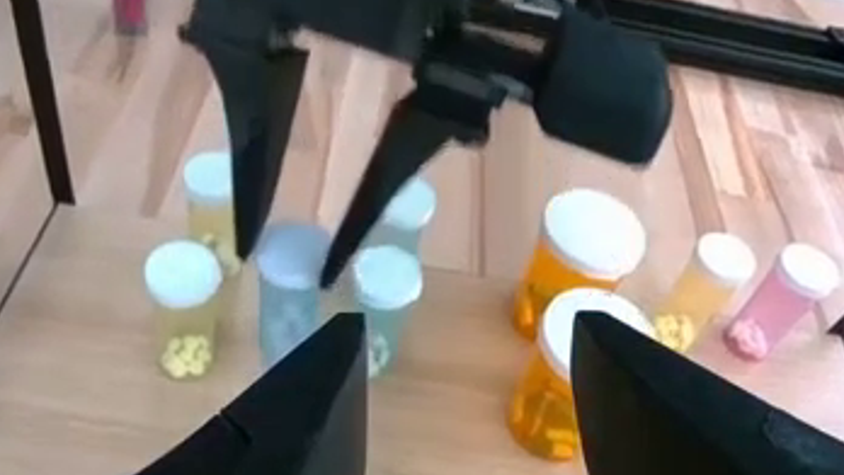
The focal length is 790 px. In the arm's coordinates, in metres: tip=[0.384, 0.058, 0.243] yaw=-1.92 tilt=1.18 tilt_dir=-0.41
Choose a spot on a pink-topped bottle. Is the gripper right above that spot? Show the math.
Pink-topped bottle: at (801, 277)
Going straight down, the gripper lands: below the image
Gap right in the image ≈ 0.185 m
Gap up in the image ≈ 0.169 m
Image right, in the arm's axes = (cos(yaw), sin(yaw)) = (cos(-1.92), sin(-1.92)) = (-0.342, -0.940)
Image up, in the arm's axes = (-sin(yaw), cos(yaw)) = (0.940, -0.342)
Move = gap right * image right + gap up * image up = 0.185 * (-0.342, -0.940) + 0.169 * (0.940, -0.342) = (0.096, -0.232) m
Goal = tip + move = (0.384, 0.058) + (0.096, -0.232) = (0.480, -0.174) m
Distance to move = sqrt(0.096^2 + (-0.232)^2) = 0.251 m
Lined up (within 0.02 m)? 0.251 >= 0.02, so no
